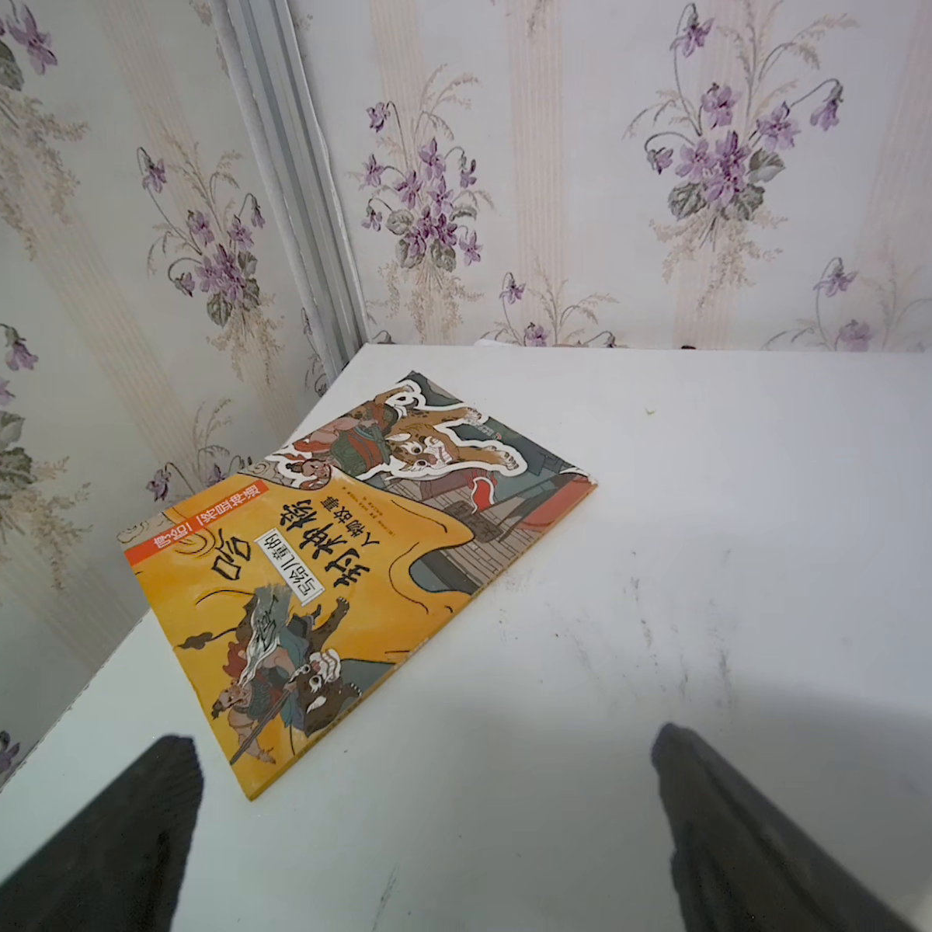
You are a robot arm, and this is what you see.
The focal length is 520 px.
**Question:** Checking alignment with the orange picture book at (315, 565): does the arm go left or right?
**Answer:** Left.

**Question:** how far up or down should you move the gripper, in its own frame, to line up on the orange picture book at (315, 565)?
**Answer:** Down: 0.090 m.

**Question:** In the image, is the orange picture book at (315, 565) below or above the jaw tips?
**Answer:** Above.

